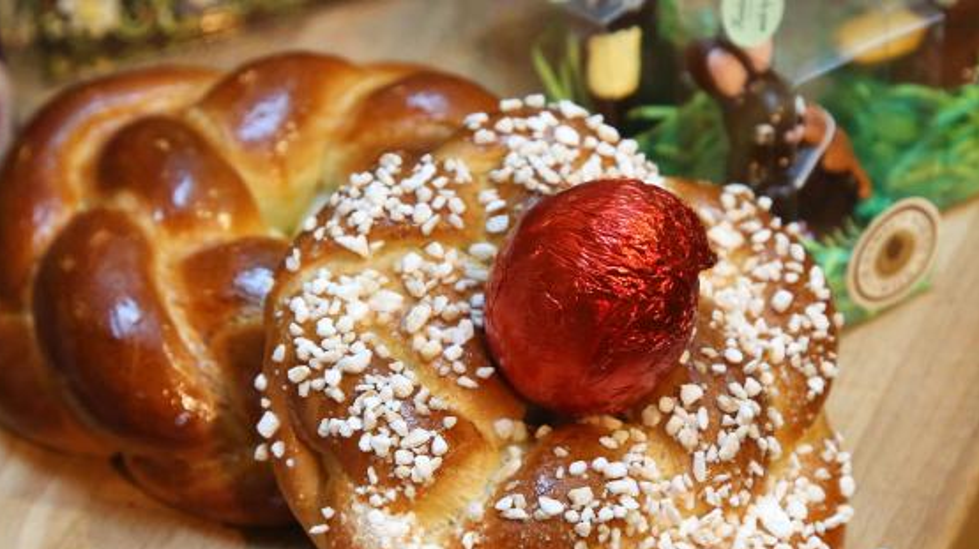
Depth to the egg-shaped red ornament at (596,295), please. Estimated at 533 millimeters.
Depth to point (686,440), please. Estimated at 554 millimeters.
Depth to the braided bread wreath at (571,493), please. Estimated at 545 millimeters.
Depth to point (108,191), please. Estimated at 627 millimeters.
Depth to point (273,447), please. Estimated at 570 millimeters.
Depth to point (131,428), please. Estimated at 605 millimeters.
